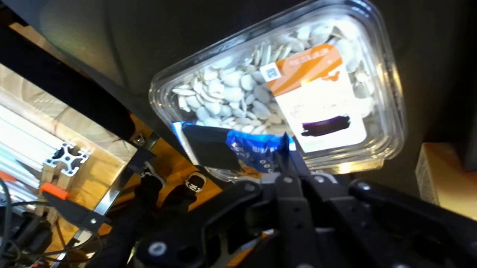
- Width across the orange-and-white label at column 310, row 86, please. Measure in cm. Number only.
= 5.0
- i need the depth for the orange-and-white label at column 310, row 86
Measure in cm. Number only.
= 18.3
